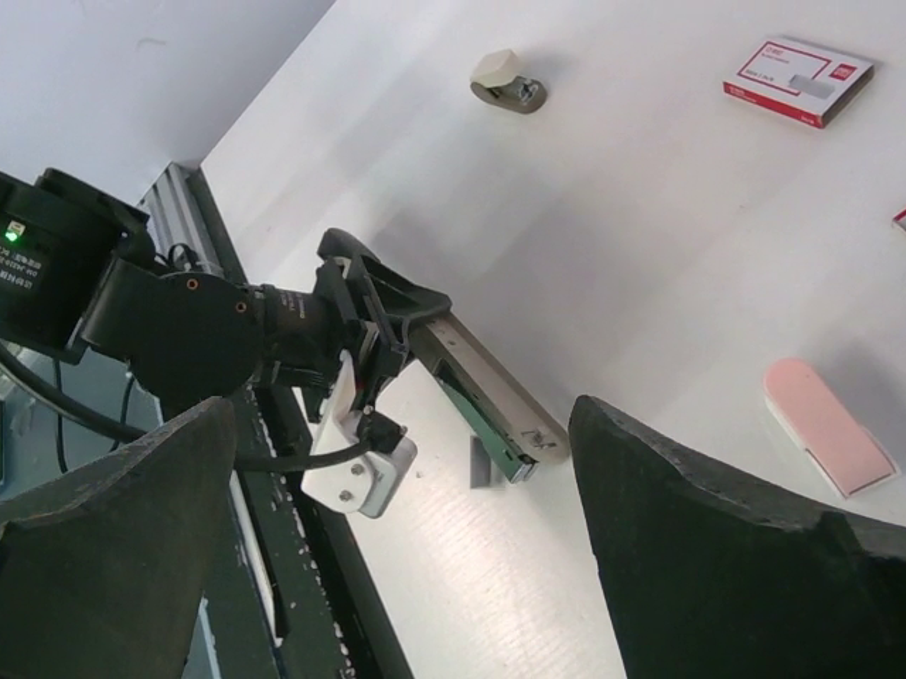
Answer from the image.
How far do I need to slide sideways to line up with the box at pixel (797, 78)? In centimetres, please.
Right 23.4 centimetres
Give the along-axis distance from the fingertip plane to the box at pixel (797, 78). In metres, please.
0.263 metres
